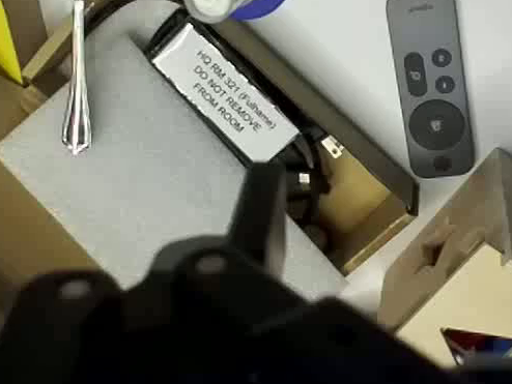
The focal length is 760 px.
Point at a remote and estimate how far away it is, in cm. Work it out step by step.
Pixel: (421, 8)
Opposite edges: (398, 86), (464, 77)
Size in the image = sqrt((464 - 398)^2 + (86 - 77)^2) = 67 px
Real size ≈ 4.5 cm
Depth = focal length * real size / size in the image = 760 * 4.5 / 67 = 51.0 cm
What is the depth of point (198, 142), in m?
0.521
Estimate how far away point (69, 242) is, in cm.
57.0
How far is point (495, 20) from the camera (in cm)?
50.5
